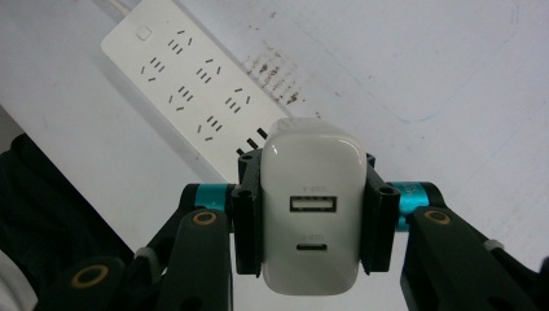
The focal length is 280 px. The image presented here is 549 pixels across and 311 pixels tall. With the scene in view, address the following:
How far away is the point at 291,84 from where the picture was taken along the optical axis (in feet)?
0.985

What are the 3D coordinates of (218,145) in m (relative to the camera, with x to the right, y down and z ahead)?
(-0.054, -0.009, 0.273)

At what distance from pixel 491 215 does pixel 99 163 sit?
0.416 metres

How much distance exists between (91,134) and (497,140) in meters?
0.432

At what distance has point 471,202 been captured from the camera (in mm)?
285

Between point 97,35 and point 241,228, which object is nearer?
point 241,228

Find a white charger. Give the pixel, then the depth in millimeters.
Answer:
[312, 214], 86 millimeters

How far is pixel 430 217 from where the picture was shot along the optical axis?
0.071 meters

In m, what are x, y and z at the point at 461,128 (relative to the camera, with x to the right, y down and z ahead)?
(0.194, -0.027, 0.289)

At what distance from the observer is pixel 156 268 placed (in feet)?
0.225

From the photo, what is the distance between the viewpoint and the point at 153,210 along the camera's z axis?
0.990 ft

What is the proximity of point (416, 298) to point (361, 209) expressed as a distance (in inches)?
1.10

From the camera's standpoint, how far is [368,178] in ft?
0.294

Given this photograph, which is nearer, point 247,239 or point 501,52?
point 247,239

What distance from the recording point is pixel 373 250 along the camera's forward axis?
0.083m

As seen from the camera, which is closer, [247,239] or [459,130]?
[247,239]

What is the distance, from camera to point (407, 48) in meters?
0.296

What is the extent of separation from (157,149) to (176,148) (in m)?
0.022
